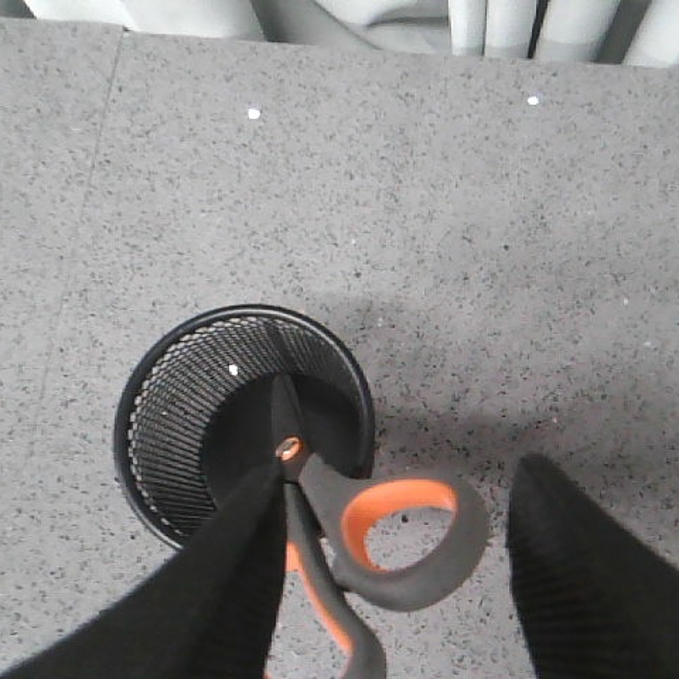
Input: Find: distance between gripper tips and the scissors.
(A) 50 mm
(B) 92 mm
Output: B
